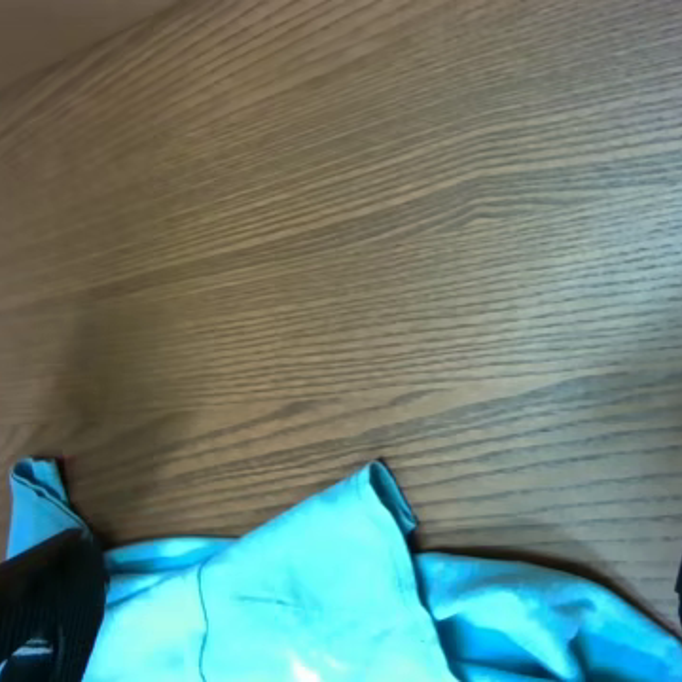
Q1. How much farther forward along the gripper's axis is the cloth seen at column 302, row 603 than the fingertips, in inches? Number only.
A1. 6.7

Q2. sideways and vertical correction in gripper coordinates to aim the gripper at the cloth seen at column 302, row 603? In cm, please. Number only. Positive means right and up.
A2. -4.9, -19.8

